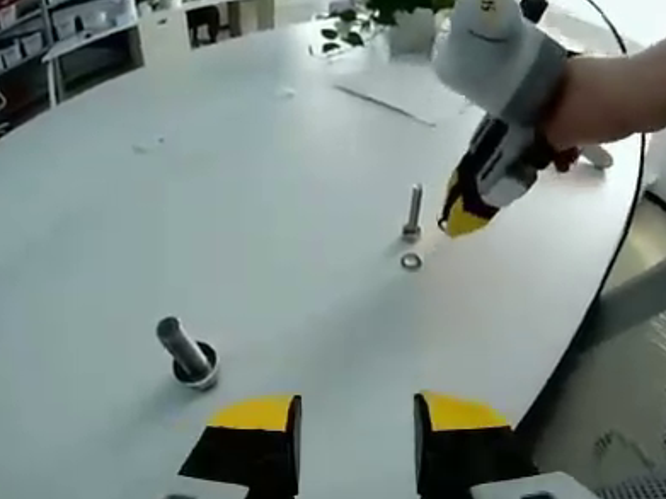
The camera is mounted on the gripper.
(1) Is distance camera to point x=574, y=0 smaller than 80 cm? Return a boolean.
Solution: false
(2) how far behind point x=387, y=254, depth-wise, is point x=84, y=63? Use a full sentence.
Solution: The difference in camera distance, point x=84, y=63 minus point x=387, y=254, is 336.6 cm.
(3) What's the depth of point x=327, y=157 in this frame? Use a full sentence.
Solution: Point x=327, y=157 lies at roughly 45.8 cm from the camera.
(4) Is the separation between point x=533, y=295 and the camera under 20 cm? Return a boolean.
Solution: false
